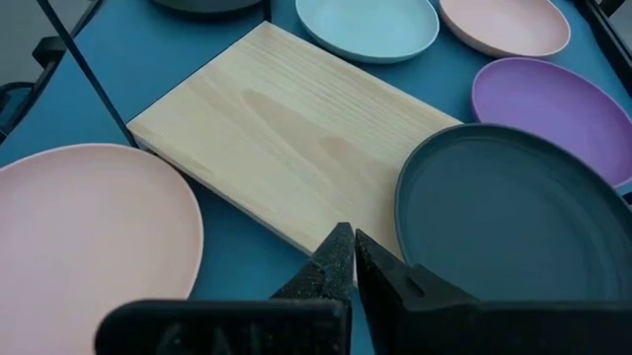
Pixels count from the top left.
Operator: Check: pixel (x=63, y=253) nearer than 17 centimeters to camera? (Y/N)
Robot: N
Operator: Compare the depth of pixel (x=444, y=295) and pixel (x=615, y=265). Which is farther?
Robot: Pixel (x=615, y=265), I'd say.
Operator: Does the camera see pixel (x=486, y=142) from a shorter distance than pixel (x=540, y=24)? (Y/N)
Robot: Y
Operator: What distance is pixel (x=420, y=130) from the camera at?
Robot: Estimated at 30.5 centimeters.
